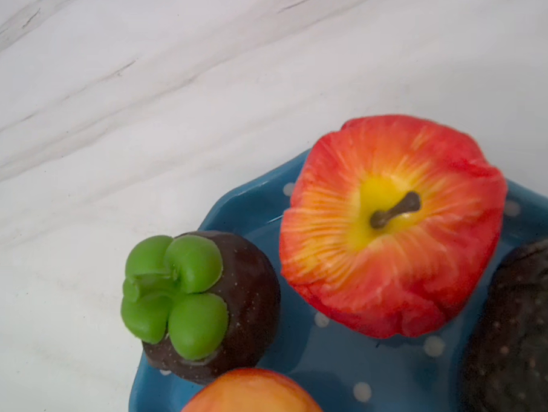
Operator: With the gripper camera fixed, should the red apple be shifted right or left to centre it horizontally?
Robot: Left
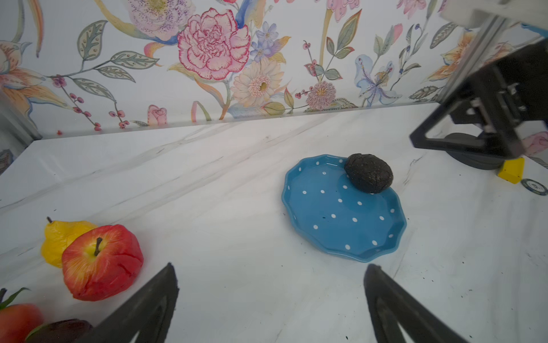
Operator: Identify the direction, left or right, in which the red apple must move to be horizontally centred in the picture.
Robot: Right
